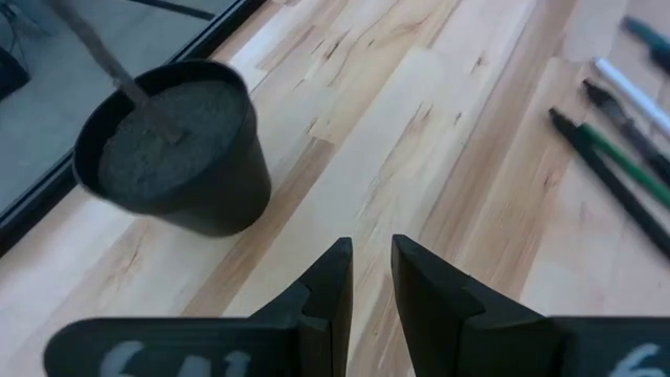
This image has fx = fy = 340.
What move in the plane perpendicular to the gripper's axis makes the tool tip face the black pencil at (563, 125) head-on (centimetres)? Tell me briefly.

About 17.5cm to the right and 1.3cm up.

Estimate how far the green pencil at (654, 187) sits to the left or right of the gripper tips. Use centimetres. Tell me briefly.

Approximately 21.5cm to the right.

find the forward offset of the black pencil at (563, 125) from the fingertips along the gripper's pointing direction
Use centimetres. Tell me briefly.

18.3cm or so.

